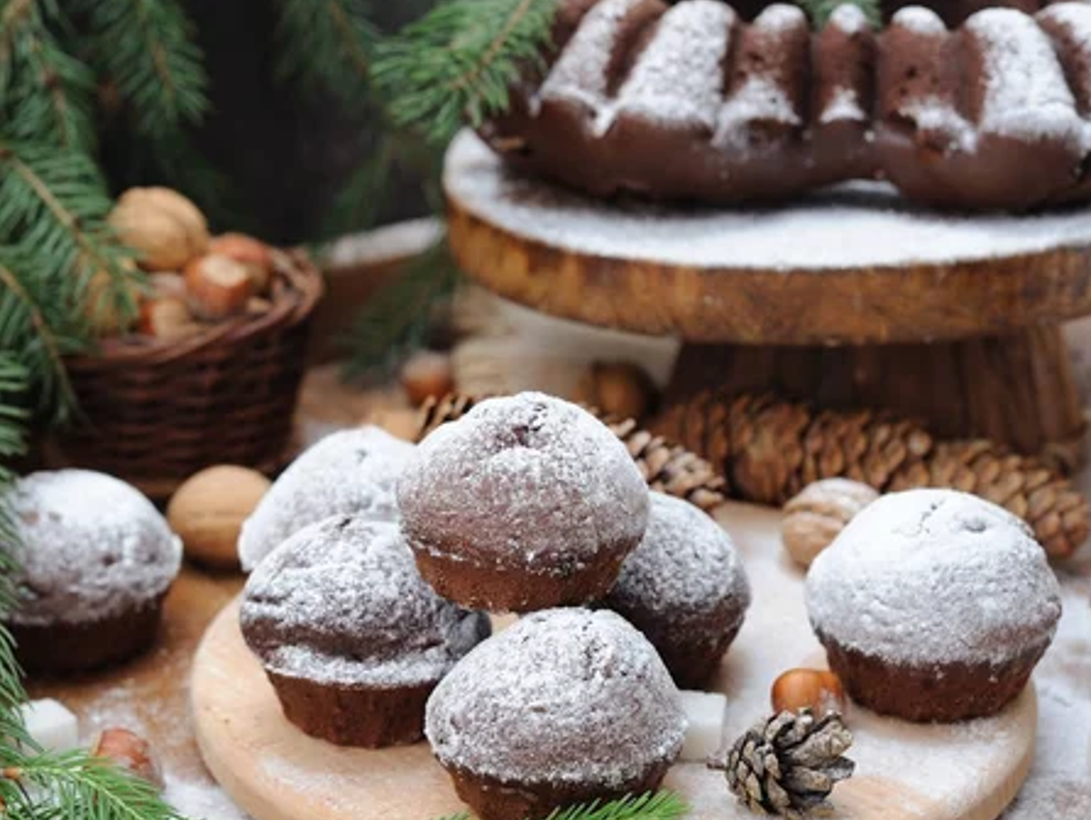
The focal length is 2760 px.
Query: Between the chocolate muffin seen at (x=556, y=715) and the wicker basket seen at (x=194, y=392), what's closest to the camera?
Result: the chocolate muffin
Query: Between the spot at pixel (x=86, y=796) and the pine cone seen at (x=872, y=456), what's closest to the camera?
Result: the spot at pixel (x=86, y=796)
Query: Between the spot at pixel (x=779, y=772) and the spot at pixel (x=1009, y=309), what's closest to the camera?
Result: the spot at pixel (x=779, y=772)
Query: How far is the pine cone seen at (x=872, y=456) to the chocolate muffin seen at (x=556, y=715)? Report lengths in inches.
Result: roughly 9.7 in
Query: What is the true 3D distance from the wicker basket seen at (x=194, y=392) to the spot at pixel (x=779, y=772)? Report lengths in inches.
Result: roughly 11.4 in
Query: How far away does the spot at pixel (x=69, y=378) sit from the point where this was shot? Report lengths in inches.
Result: roughly 36.8 in
